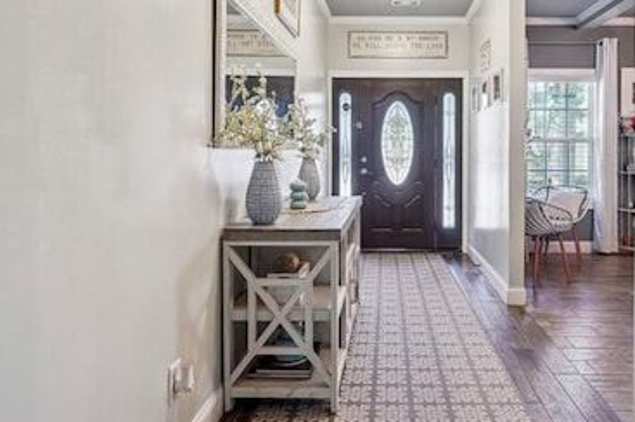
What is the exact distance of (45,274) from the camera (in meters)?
1.14

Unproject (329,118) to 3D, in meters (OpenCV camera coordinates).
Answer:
(0.15, -1.02, 5.78)

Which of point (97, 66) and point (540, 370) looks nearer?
point (97, 66)

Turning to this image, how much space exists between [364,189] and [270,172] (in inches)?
146

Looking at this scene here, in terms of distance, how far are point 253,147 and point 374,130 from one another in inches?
146

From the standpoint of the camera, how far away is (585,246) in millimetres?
5854

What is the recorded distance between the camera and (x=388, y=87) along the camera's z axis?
5792mm

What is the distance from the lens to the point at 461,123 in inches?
225

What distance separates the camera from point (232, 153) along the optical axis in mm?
2440

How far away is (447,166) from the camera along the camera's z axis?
5.82m

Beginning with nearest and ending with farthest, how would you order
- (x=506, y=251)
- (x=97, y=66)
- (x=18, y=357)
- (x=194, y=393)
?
(x=18, y=357), (x=97, y=66), (x=194, y=393), (x=506, y=251)

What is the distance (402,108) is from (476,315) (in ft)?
9.68

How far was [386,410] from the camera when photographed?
2293 millimetres

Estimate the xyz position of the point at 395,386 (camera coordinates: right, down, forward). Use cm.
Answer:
(37, 80, 252)

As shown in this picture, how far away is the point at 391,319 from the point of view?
11.6 feet

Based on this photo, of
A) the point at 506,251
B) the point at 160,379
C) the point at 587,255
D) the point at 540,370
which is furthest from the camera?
the point at 587,255

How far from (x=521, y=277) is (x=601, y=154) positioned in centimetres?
269

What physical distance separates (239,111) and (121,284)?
1014 mm

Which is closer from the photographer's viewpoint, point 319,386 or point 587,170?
point 319,386

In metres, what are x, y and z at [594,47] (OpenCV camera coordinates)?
(3.20, -1.88, 5.61)

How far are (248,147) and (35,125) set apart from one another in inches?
53.6

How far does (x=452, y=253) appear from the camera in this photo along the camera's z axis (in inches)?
227

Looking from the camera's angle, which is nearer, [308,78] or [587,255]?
[308,78]
